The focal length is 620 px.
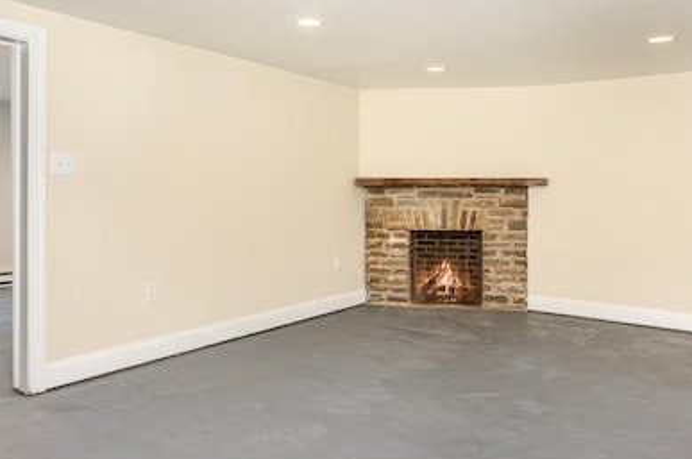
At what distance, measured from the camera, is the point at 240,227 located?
4.88m

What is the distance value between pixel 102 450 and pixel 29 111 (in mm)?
1912

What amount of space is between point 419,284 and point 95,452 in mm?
4114

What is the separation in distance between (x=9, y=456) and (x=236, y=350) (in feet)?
6.08

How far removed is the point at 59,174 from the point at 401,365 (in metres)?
2.43

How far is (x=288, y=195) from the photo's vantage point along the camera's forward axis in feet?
17.6

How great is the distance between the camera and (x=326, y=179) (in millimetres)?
5823

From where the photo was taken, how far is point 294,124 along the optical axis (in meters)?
5.39

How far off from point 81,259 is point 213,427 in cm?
143

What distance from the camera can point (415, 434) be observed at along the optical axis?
3.00 metres

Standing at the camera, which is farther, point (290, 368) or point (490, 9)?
point (290, 368)

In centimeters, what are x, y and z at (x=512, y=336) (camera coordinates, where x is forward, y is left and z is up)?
(495, -130, -83)

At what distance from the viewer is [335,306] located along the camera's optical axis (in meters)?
5.95

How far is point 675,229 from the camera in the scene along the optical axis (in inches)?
208

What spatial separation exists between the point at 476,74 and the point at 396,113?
1114 millimetres

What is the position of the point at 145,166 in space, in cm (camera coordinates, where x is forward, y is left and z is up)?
(412, 134, 42)

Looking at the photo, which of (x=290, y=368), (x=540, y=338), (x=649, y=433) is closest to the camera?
(x=649, y=433)

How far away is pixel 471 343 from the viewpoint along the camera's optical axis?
4719mm

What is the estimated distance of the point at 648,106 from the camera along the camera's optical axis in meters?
5.34

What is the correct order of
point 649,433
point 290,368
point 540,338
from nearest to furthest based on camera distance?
point 649,433, point 290,368, point 540,338

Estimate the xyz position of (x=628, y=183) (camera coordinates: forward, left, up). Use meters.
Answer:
(5.49, -2.50, 0.42)

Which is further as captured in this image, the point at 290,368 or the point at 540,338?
the point at 540,338

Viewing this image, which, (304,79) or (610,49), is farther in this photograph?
(304,79)
